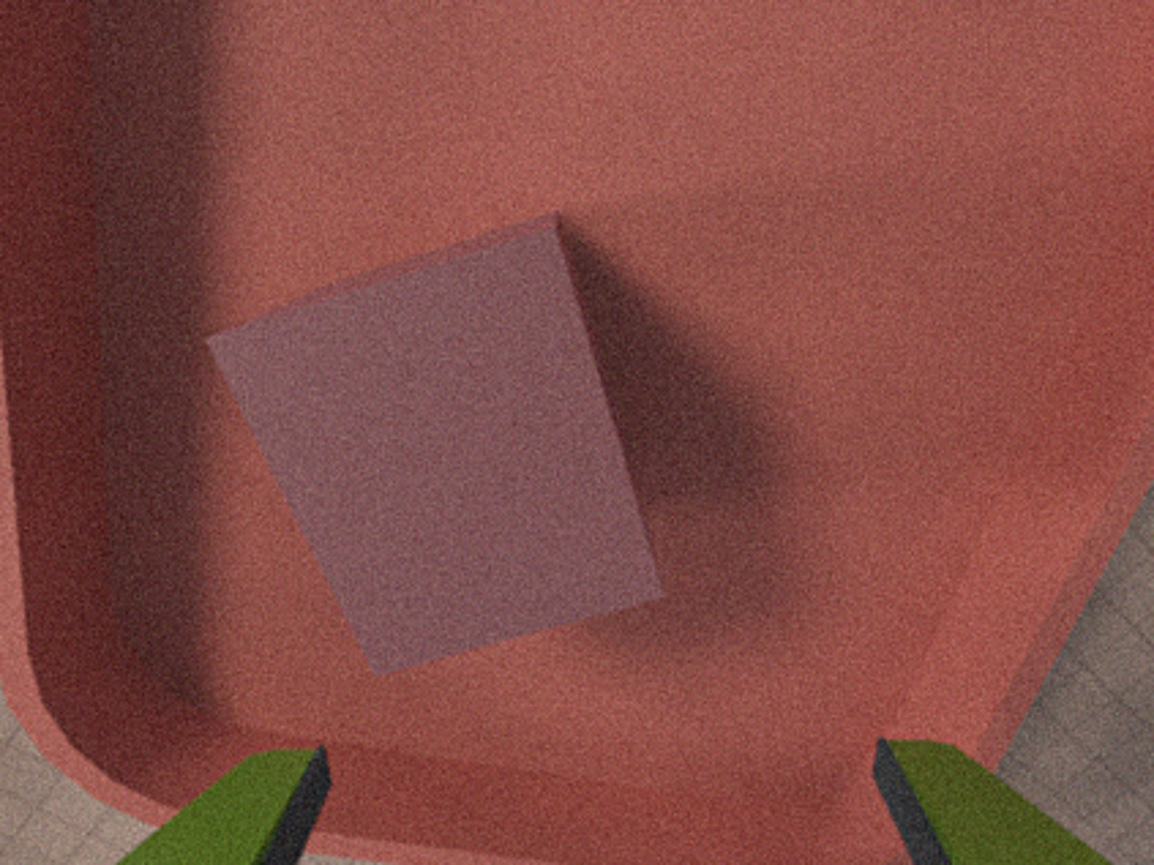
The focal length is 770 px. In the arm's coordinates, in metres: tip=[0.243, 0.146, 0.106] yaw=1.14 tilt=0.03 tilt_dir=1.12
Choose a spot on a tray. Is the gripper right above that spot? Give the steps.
Tray: at (776, 173)
Spot straight below the gripper: (589, 565)
Error right in the image ≈ 0.044 m
Error up in the image ≈ 0.060 m
Image right, in the arm's axes = (cos(yaw), sin(yaw)) = (cos(1.14), sin(1.14)) = (0.418, 0.909)
Image up, in the arm's axes = (-sin(yaw), cos(yaw)) = (-0.909, 0.418)
Move = error right × image right + error up × image up = 0.044 × (0.418, 0.909) + 0.060 × (-0.909, 0.418) = (-0.036, 0.065) m
Target = tip + move = (0.243, 0.146) + (-0.036, 0.065) = (0.207, 0.211) m
Length of the move = √((-0.036)² + 0.065²) = 0.074 m
Lined up (within 0.02 m)? 0.074 ≥ 0.02, so no
